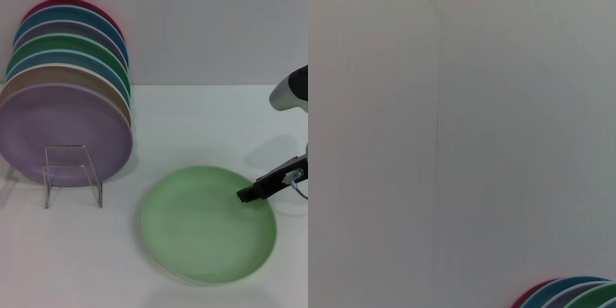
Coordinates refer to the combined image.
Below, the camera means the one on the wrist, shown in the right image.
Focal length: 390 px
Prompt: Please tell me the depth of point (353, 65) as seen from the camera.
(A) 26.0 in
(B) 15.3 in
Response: (B)

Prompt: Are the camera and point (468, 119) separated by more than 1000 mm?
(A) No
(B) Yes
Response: (A)

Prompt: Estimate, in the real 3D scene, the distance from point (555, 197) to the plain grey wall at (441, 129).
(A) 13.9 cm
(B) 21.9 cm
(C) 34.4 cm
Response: (A)

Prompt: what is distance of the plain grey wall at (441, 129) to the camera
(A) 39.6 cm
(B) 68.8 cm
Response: (A)

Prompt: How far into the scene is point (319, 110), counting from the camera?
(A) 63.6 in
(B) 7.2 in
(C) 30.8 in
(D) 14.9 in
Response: (D)

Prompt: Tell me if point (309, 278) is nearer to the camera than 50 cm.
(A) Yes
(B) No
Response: (A)

